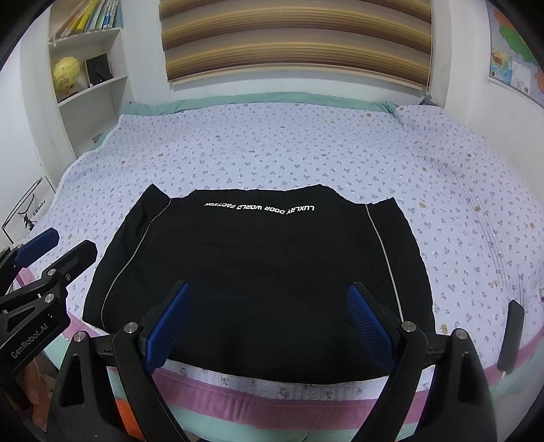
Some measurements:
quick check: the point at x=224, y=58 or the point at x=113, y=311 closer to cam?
the point at x=113, y=311
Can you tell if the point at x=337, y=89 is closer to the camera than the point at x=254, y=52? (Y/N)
N
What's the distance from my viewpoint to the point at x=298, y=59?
71.9 cm
